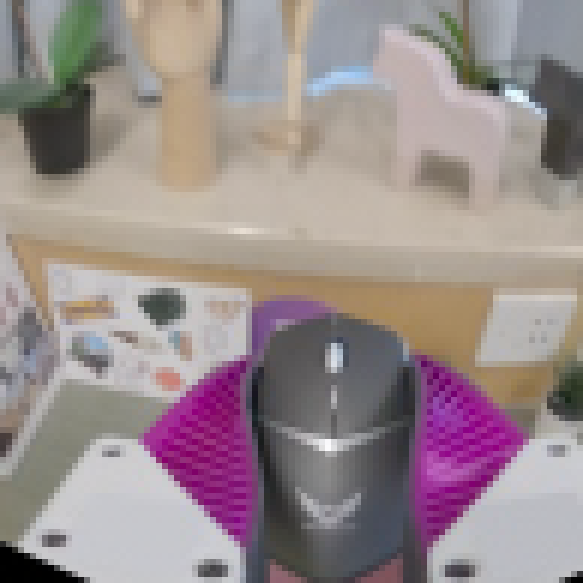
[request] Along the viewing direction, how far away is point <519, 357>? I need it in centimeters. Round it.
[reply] Approximately 51 centimeters
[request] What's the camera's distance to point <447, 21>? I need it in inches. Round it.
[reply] Approximately 23 inches
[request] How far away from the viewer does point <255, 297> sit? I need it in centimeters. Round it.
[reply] Approximately 49 centimeters
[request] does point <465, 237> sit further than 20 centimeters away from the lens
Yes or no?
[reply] Yes
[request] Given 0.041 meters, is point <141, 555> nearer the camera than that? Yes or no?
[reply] No
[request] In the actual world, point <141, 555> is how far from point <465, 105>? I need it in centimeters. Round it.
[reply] Approximately 45 centimeters
